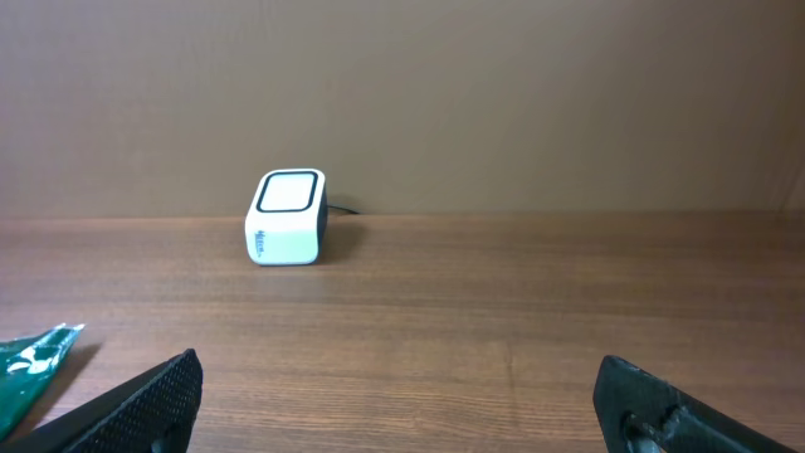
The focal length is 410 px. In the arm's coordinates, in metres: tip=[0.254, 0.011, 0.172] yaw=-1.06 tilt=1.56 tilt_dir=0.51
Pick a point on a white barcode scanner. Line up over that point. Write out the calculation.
White barcode scanner: pixel (286, 218)
Going straight down, the gripper lands: below the picture
Error right in the picture ≈ -0.142 m
Error up in the picture ≈ 0.378 m
Picture right, in the arm's axes = (cos(yaw), sin(yaw)) = (cos(-1.06), sin(-1.06)) = (0.489, -0.872)
Picture up, in the arm's axes = (-sin(yaw), cos(yaw)) = (0.872, 0.489)
Move = error right × picture right + error up × picture up = -0.142 × (0.489, -0.872) + 0.378 × (0.872, 0.489) = (0.260, 0.309) m
Target = tip + move = (0.254, 0.011) + (0.260, 0.309) = (0.514, 0.320) m
Distance to move = √(0.260² + 0.309²) = 0.404 m
Lined up to begin with (within 0.02 m)? 0.404 ≥ 0.02, so no
